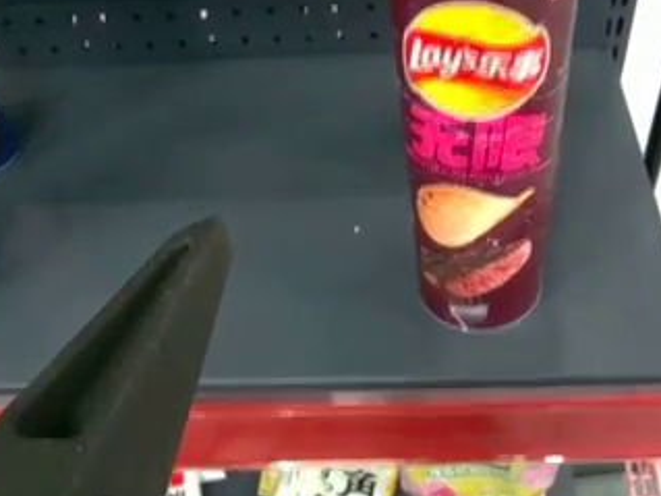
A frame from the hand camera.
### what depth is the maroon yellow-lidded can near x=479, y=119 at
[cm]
approximately 24.3 cm

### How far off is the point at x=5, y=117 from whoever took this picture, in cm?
approximately 50.8 cm

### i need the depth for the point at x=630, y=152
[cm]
approximately 41.7 cm

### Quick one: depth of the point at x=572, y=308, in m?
approximately 0.344 m

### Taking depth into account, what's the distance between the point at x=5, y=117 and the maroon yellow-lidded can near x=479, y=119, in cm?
approximately 38.3 cm

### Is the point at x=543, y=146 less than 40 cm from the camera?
yes

